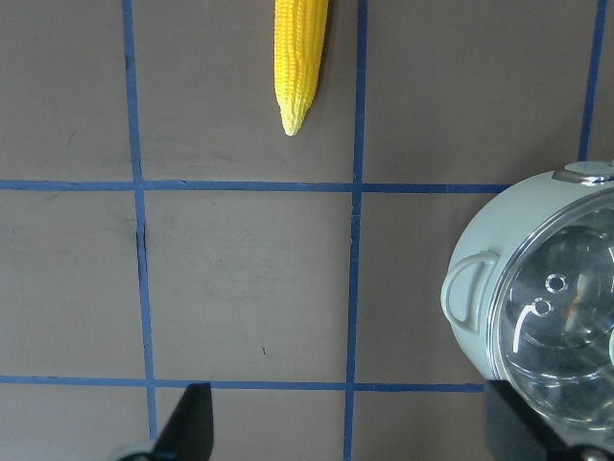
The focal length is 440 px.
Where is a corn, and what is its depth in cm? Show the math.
Location: (299, 18)
Edge pixels: (274, 68), (318, 68)
Size in the image = 318 - 274 = 44 px
Actual size: about 4.3 cm
Distance = focal length * actual size / size in the image = 440 * 4.3 / 44 = 43.0 cm
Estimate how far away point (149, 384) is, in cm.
53.6
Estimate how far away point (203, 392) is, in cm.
13.9
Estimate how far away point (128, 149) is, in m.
0.481
